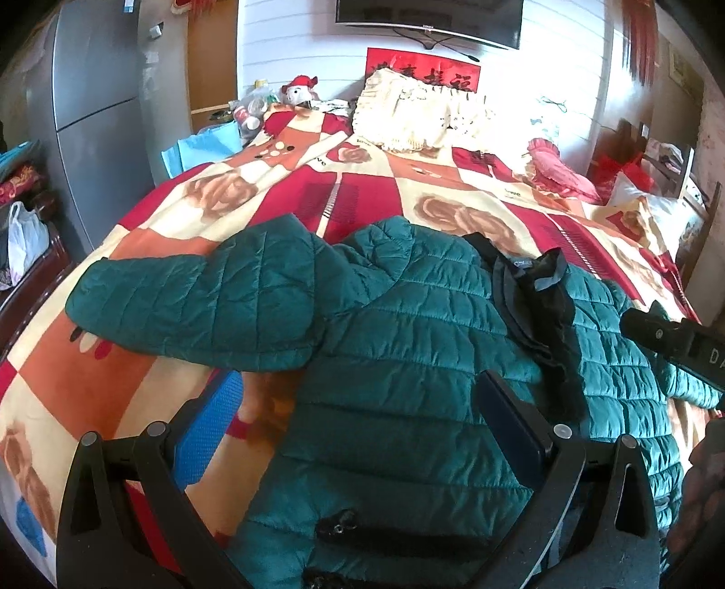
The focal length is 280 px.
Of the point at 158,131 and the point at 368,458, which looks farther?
the point at 158,131

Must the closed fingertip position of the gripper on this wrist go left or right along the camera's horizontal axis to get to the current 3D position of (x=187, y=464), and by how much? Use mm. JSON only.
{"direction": "left", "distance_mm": 49}

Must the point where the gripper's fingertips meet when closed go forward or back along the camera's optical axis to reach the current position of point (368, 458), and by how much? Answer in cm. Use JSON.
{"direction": "forward", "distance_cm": 3.0}

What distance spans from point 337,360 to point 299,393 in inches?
1.57

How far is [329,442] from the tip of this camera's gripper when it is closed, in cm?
7.5

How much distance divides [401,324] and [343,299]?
56 mm

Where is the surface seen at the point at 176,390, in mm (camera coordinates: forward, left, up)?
(206, 168, -87)

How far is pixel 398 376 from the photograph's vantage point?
0.205 metres

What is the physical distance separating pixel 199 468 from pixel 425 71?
133.9 centimetres

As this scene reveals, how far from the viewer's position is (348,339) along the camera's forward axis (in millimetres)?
225

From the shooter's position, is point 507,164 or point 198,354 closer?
point 198,354

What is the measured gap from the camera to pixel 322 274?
25.4 cm

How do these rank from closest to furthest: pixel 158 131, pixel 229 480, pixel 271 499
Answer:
pixel 271 499, pixel 229 480, pixel 158 131

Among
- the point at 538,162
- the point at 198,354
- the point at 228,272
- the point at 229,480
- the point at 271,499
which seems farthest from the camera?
the point at 538,162

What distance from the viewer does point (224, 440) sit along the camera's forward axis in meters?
0.182

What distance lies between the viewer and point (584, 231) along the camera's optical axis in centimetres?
49.4

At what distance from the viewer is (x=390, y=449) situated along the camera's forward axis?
16.5 cm

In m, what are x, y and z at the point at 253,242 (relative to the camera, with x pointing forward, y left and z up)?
(0.270, 0.109, 0.056)

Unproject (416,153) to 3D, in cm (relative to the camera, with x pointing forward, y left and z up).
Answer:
(88.7, -20.6, 50.8)

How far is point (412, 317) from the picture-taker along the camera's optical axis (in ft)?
0.805

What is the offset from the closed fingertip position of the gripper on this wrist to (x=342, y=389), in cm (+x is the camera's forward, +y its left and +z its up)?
(6.6, 1.2, -3.4)

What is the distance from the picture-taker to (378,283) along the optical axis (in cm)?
27.0

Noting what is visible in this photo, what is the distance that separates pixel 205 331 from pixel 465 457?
0.767ft

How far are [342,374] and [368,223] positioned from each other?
0.935ft

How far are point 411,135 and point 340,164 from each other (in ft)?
1.361

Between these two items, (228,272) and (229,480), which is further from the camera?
(228,272)

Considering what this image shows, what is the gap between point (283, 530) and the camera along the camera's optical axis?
0.119 metres
